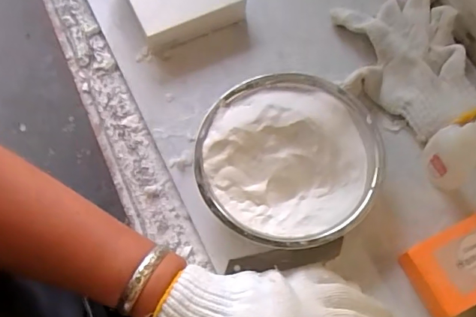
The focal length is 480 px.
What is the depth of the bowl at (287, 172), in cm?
40.5
